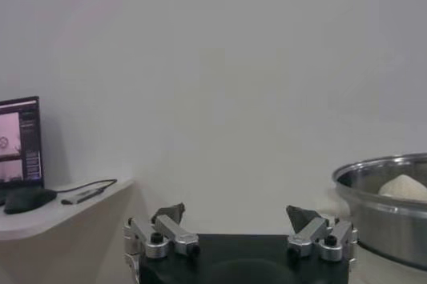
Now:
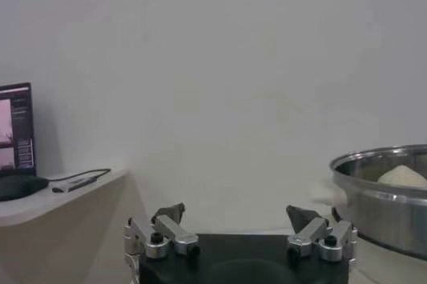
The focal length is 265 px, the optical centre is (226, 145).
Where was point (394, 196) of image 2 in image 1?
[395, 208]
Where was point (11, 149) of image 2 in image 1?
[19, 161]
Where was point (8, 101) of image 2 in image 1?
[16, 114]
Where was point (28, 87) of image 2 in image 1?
[36, 100]
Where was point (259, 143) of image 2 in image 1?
[262, 152]
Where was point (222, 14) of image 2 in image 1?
[224, 27]
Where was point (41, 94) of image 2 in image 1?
[48, 106]
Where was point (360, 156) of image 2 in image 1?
[361, 165]
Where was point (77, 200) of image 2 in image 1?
[83, 210]
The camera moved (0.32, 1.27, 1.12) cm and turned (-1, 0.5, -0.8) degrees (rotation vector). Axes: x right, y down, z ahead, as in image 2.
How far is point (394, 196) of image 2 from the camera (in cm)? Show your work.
Match in image 1: (395, 208)
Lens distortion: small
Without the rotation = (395, 208) rotated by (1, -0.5, 0.8) degrees = (390, 205)
Disparity in y = 205 - 196 = 9 px, too small to triangulate
Estimated depth ≈ 26.9 cm
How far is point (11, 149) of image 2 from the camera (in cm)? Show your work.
Match in image 1: (19, 161)
Lens distortion: small
Without the rotation = (19, 161) rotated by (1, -0.5, 0.8) degrees = (15, 154)
Disparity in y = 154 - 149 = 5 px, too small to triangulate
Estimated depth ≈ 68.5 cm
